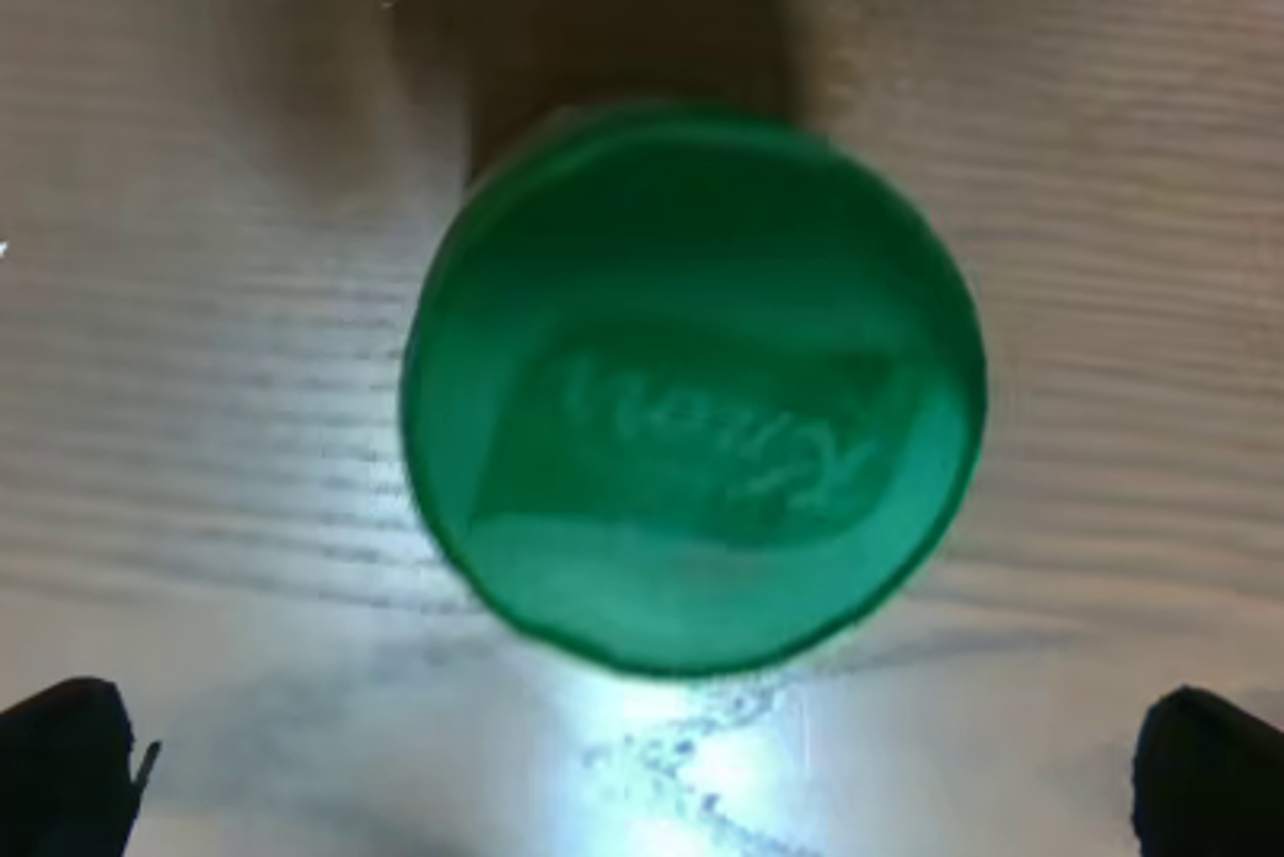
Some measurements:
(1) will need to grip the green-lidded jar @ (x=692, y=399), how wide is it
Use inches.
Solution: 2.5 inches
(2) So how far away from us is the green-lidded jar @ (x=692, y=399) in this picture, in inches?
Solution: 4.5 inches
